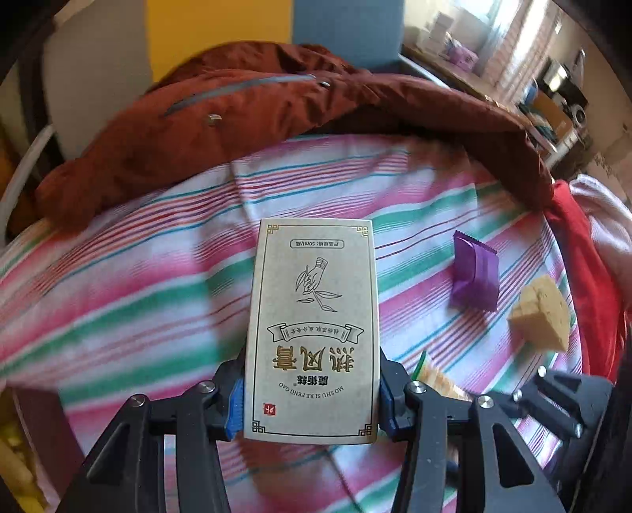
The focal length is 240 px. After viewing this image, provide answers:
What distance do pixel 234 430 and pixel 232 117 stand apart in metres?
0.215

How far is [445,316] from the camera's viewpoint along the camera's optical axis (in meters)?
0.168

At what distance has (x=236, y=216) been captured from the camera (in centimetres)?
17.6

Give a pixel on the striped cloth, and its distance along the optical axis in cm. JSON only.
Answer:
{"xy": [138, 300], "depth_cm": 14.1}

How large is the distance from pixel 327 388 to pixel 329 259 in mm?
51

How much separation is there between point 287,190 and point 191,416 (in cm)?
17.6

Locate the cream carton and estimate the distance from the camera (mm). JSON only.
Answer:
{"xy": [312, 332], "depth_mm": 89}

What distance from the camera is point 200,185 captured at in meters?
0.185

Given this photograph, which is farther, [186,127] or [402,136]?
[402,136]

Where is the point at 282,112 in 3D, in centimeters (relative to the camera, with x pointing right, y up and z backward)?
(-2.6, 15.2, -18.9)

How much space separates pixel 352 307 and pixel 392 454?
0.115 m

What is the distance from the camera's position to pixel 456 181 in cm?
23.4

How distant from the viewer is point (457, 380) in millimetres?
148

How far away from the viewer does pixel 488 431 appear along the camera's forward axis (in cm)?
4.7

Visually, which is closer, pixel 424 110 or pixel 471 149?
pixel 424 110

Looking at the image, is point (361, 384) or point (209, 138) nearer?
point (361, 384)

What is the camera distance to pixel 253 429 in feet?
0.252

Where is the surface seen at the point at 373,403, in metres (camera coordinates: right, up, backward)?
(0.023, -0.048, -0.079)

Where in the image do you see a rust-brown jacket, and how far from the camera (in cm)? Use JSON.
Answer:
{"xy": [256, 114], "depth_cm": 17.7}

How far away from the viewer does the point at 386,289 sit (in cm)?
16.7
